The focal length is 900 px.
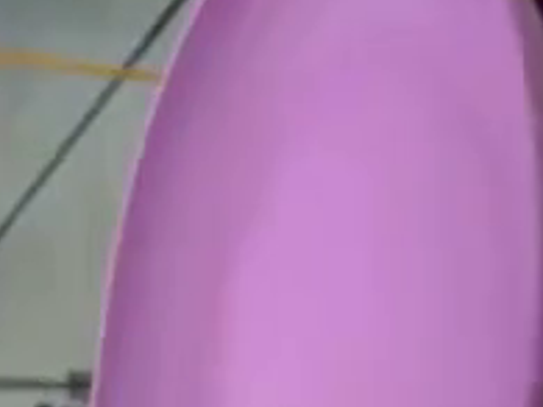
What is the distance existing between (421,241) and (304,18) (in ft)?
0.210

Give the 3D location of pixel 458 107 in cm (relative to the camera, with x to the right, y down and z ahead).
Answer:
(3.3, -1.7, 16.0)

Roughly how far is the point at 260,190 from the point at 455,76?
0.266 ft

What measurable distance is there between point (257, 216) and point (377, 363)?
6.5 cm

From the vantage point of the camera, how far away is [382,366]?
17.7 cm

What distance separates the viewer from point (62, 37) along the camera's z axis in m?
3.601

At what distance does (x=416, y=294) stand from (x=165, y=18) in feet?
9.006

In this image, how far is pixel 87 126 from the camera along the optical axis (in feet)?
10.601

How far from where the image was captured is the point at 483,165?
152 millimetres

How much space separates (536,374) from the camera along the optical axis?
110 mm

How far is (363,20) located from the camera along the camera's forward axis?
19.1cm

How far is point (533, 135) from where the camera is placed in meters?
0.119

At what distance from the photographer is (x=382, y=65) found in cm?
18.6

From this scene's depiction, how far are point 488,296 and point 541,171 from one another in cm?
3.6

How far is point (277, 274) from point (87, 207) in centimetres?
292.8

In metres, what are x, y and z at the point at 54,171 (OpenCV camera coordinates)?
(-0.780, -0.107, 3.443)

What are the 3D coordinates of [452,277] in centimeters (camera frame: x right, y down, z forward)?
(3.3, 1.3, 16.0)

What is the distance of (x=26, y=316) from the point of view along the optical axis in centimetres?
340.8
